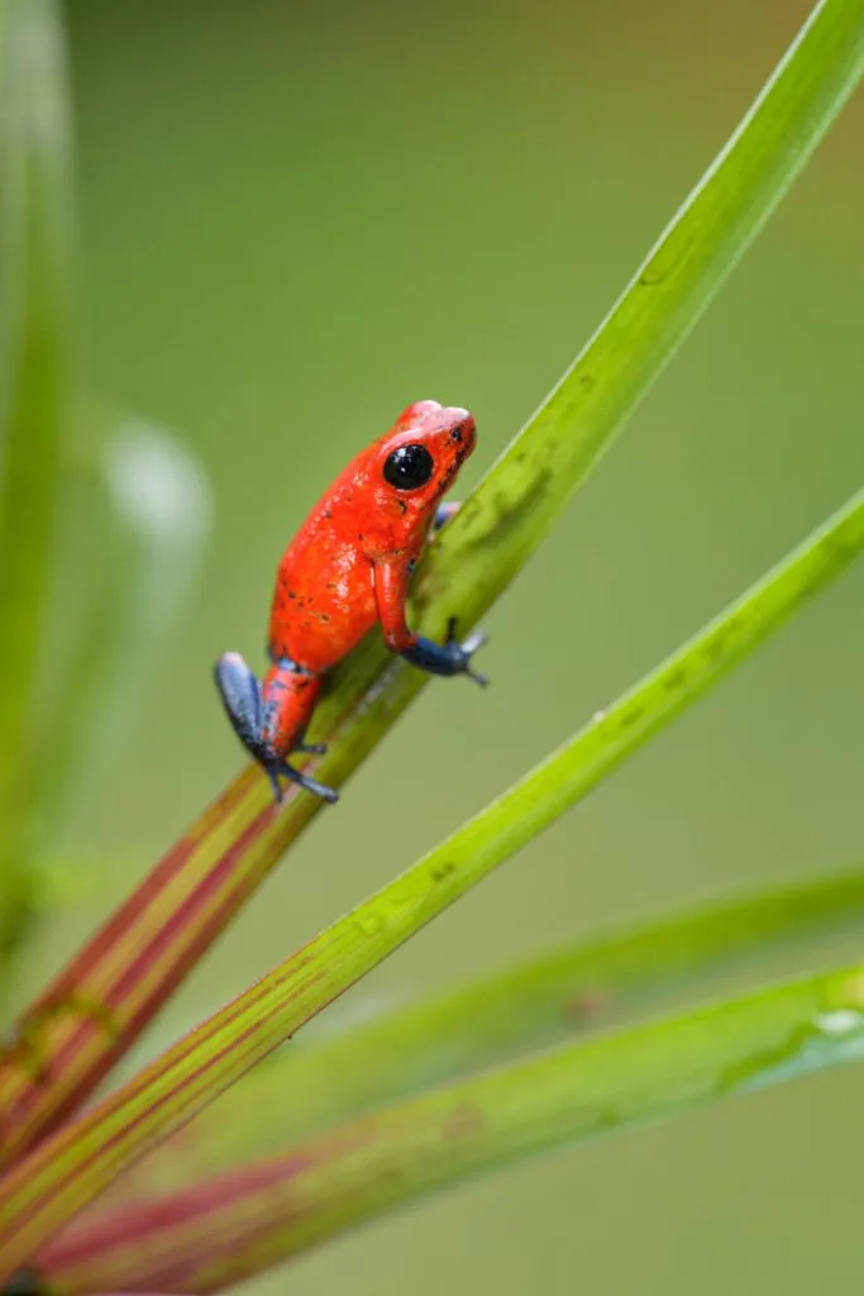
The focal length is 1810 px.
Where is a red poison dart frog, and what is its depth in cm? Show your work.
Position in the image: (352, 587)
Opposite edges: (258, 758), (448, 409)
Size in pixels = sqrt((448 - 258)^2 + (758 - 409)^2) = 397 px
Real size ≈ 2.5 cm
Depth = focal length * real size / size in pixels = 1810 * 2.5 / 397 = 11.4 cm
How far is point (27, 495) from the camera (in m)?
0.12
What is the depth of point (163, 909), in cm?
10.4
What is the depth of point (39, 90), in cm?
12.6
